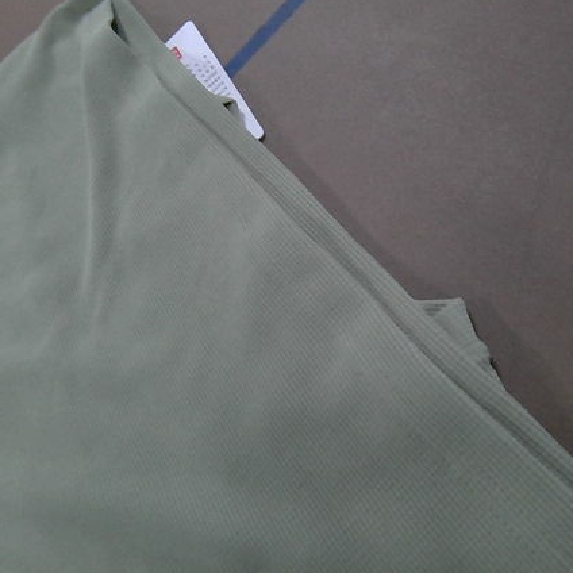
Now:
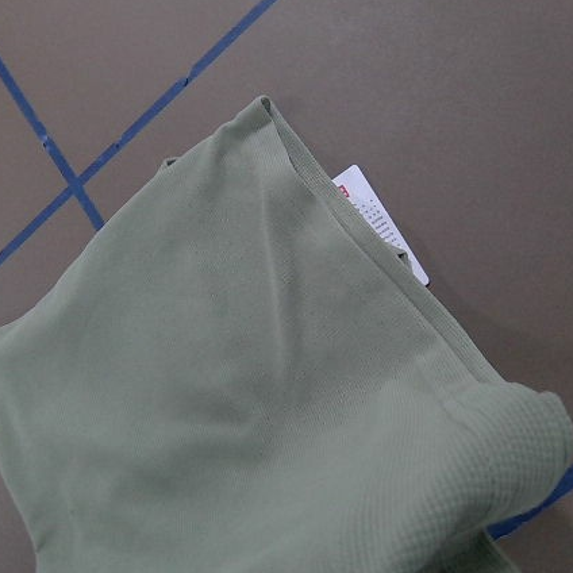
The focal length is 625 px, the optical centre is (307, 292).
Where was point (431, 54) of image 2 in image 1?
[554, 60]
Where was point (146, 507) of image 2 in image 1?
out of view
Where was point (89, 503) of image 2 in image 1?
out of view
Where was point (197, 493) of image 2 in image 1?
out of view
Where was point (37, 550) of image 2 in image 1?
out of view
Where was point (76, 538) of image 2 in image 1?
out of view
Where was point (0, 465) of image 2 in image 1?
out of view
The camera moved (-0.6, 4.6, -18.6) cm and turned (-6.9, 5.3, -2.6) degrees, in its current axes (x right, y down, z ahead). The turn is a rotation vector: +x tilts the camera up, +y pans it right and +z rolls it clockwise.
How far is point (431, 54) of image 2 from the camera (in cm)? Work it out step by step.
In image 1: (554, 60)
Lens distortion: small
Corrected for the turn = (554, 60) rotated by (6.9, -5.3, 2.6) degrees = (512, -10)
Disparity in x = 512 - 431 = 81 px
Pixels from centre = 512 - 307 = 205 px
Depth = (focal length · move right - pixels from centre · move ahead) / disparity = (625 · (-0.6) - 205 · (-18.6)) / 81 = (-375 - (-3813)) / 81 = 3438 / 81 = 42.4 cm
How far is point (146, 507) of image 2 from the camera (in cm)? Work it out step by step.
In image 1: out of view, so can't triangulate
Depth by eye ≈ 43.6 cm
